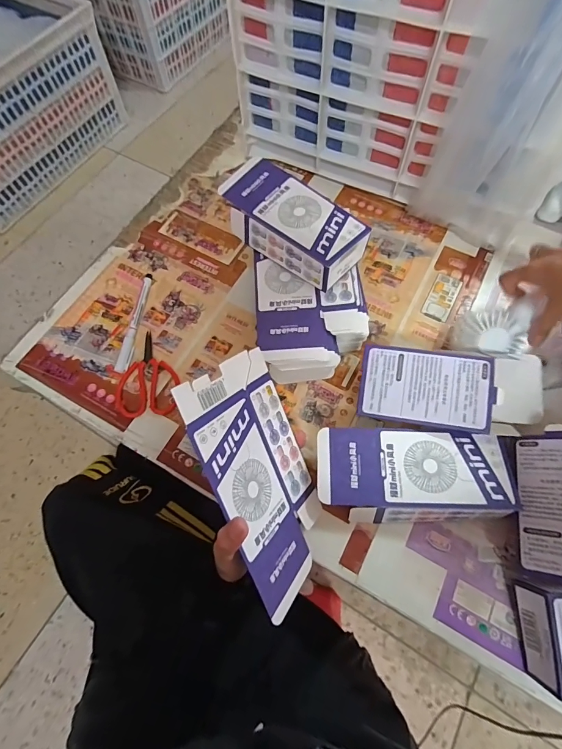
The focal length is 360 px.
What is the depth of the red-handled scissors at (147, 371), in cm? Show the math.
Edge pixels: (150, 332), (150, 409)
Real size across the line of sight: about 9.6 cm
Size in the image = 409 - 332 = 77 px
Depth = focal length * real size / size in the image = 360 * 9.6 / 77 = 44.9 cm
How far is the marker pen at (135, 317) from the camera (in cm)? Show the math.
Edge pixels: (152, 275), (119, 373)
Real size across the line of sight: about 13.4 cm
Size in the image = sqrt((152 - 119)^2 + (373 - 275)^2) = 103 px
Depth = focal length * real size / size in the image = 360 * 13.4 / 103 = 46.8 cm
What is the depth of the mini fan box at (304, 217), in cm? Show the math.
Edge pixels: (226, 180), (353, 265)
Real size across the line of sight: about 19.3 cm
Size in the image = sqrt((353 - 226)^2 + (265 - 180)^2) = 153 px
Depth = focal length * real size / size in the image = 360 * 19.3 / 153 = 45.4 cm
